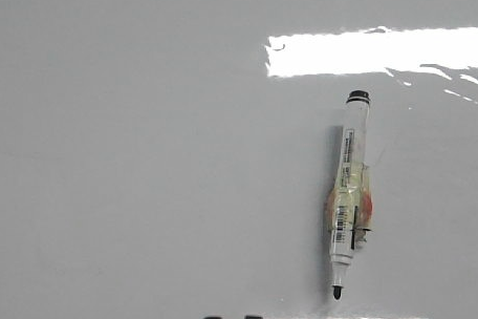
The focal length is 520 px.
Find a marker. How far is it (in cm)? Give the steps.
Location: (348, 207)
Edge pixels: (349, 98), (349, 267)
Span in the image = 267 - 98 = 169 px
True span: about 11.2 cm
Distance = focal length * true span / span in the image = 520 * 11.2 / 169 = 34.5 cm
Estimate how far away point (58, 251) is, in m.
0.336
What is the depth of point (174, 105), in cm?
36.8
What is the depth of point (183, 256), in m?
0.337
